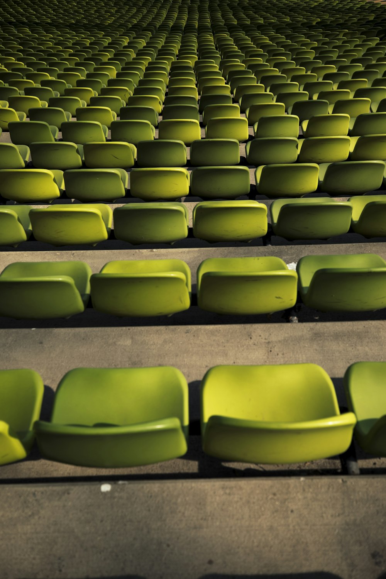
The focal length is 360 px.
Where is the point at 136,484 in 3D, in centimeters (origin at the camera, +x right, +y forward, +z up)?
(-25, 160, -88)

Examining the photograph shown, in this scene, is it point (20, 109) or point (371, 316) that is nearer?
point (371, 316)

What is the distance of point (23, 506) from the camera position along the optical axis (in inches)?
61.2

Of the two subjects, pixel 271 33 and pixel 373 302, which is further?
pixel 271 33

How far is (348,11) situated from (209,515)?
17.1m

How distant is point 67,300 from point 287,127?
3.56 metres

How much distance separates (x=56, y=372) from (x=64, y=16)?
54.6 feet

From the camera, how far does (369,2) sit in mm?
15703

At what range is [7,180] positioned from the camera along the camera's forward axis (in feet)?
10.9

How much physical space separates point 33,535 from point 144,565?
484 millimetres

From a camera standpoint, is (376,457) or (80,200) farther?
(80,200)

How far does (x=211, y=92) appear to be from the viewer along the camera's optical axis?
5984 mm

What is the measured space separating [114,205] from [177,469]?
111 inches

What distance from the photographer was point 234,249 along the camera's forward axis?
3074 mm

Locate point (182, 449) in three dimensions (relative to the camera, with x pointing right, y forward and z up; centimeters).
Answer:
(-4, 142, -63)

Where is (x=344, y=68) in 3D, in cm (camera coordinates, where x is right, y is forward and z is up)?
(287, 674, 416)

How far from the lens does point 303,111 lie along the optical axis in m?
4.95

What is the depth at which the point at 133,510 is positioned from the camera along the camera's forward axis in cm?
153

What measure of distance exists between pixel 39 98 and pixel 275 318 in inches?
232

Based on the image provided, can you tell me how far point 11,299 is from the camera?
2121 mm

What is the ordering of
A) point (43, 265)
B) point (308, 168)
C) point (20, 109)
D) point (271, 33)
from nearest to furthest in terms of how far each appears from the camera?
1. point (43, 265)
2. point (308, 168)
3. point (20, 109)
4. point (271, 33)

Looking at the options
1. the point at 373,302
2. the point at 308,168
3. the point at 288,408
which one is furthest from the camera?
the point at 308,168

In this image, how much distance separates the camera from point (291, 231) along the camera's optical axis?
2.85m
